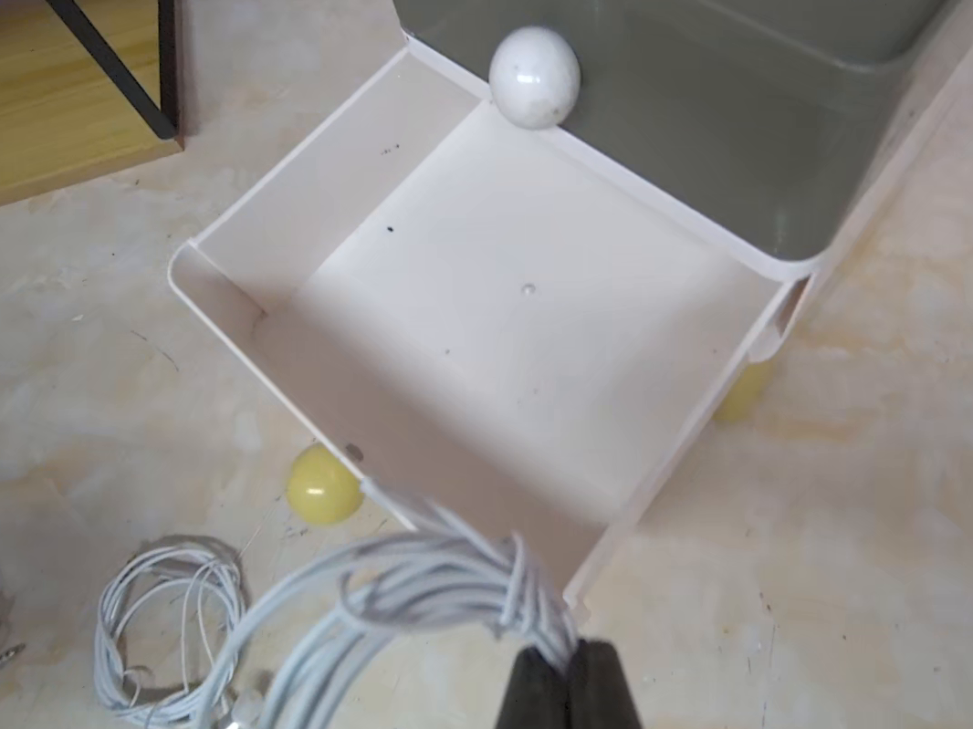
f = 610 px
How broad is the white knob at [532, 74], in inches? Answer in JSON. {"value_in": 1.1}
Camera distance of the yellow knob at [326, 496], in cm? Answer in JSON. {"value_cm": 22.2}
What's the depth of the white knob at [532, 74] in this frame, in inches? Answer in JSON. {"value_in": 7.5}
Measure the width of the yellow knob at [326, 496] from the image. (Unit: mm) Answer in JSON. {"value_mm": 27}
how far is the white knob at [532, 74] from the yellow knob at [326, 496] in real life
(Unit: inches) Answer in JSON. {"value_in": 6.0}
